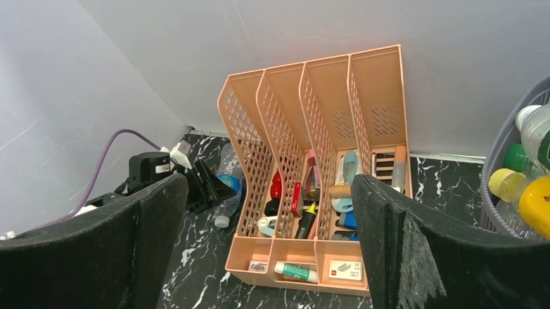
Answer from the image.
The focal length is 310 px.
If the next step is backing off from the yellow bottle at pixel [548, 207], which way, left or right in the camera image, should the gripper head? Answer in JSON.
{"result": "left"}
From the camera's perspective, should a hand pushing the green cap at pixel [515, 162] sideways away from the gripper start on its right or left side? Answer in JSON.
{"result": "left"}
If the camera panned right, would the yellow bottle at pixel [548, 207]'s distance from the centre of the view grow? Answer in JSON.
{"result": "no"}
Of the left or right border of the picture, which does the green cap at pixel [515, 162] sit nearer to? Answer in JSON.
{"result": "right"}
